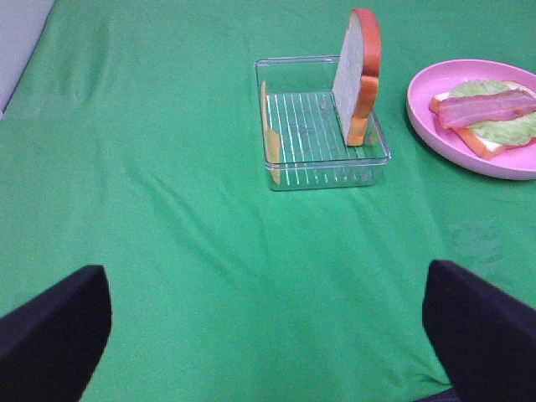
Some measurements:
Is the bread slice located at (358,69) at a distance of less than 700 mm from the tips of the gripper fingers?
yes
